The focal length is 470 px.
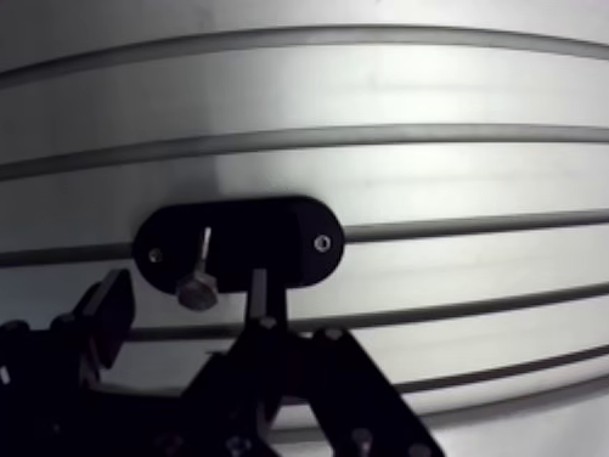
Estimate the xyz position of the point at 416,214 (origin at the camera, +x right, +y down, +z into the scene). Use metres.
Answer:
(0.058, -0.007, 0.236)

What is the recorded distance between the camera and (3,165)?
21.5 centimetres

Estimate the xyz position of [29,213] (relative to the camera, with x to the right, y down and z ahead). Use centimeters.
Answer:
(-14.7, -0.9, 21.9)

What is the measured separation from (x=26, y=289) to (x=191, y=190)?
0.384ft

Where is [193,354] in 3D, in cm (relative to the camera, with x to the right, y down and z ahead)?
(-6.2, 7.1, 25.0)

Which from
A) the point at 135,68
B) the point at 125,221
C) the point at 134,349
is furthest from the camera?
the point at 134,349

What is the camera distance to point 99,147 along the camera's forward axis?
21.3 cm

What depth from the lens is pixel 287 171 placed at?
22.5 cm

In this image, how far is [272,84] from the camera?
21.3 centimetres

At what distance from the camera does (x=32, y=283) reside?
0.23m

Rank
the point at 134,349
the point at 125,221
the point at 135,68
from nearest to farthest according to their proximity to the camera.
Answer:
1. the point at 135,68
2. the point at 125,221
3. the point at 134,349

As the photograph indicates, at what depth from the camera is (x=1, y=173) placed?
0.711 feet

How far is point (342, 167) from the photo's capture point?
22.7cm

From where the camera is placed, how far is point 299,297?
0.803ft

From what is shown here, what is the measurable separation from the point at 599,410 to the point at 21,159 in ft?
1.36

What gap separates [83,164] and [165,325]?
97 mm

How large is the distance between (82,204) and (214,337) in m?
0.10

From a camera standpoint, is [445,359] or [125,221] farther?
[445,359]

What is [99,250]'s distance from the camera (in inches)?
9.21

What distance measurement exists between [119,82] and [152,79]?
1.7cm

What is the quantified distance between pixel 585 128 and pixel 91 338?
270 millimetres

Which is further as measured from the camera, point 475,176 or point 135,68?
point 475,176

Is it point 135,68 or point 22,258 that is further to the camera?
point 22,258
